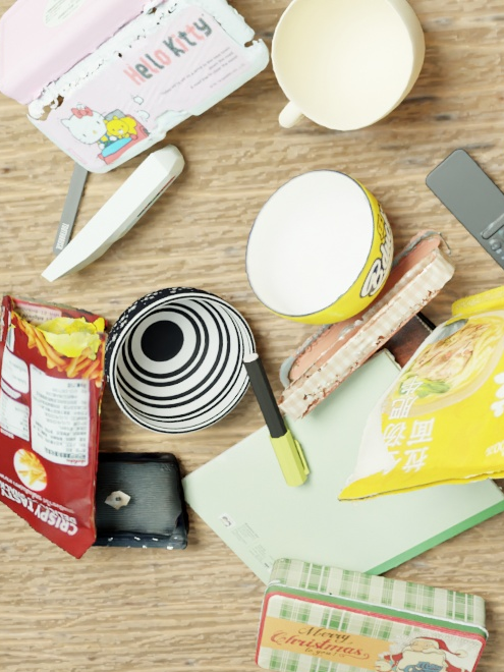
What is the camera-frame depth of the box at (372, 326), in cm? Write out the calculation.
Opposite edges: (280, 406), (448, 244)
Actual size parallel to the image plane ≈ 18.7 cm
Apparent size = √((448 − 280)² + (406 − 244)²) = 233 px
Focal length ≈ 930 px
Distance from the camera = focal length × actual size / apparent size = 930 × 18.7 / 233 = 74.6 cm
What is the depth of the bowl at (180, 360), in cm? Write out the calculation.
Opposite edges: (105, 348), (256, 348)
Actual size parallel to the image plane ≈ 12.4 cm
Apparent size = 256 − 105 = 151 px
Distance from the camera = focal length × actual size / apparent size = 930 × 12.4 / 151 = 76.4 cm
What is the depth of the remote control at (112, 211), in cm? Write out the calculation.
Opposite edges: (175, 146), (50, 281)
Actual size parallel to the image plane ≈ 14.6 cm
Apparent size = √((175 − 50)² + (281 − 146)²) = 184 px
Distance from the camera = focal length × actual size / apparent size = 930 × 14.6 / 184 = 73.8 cm
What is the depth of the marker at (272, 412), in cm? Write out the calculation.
Opposite edges: (252, 353), (300, 485)
Actual size parallel to the image plane ≈ 11.8 cm
Apparent size = √((300 − 252)² + (485 − 353)²) = 140 px
Distance from the camera = focal length × actual size / apparent size = 930 × 11.8 / 140 = 78.4 cm
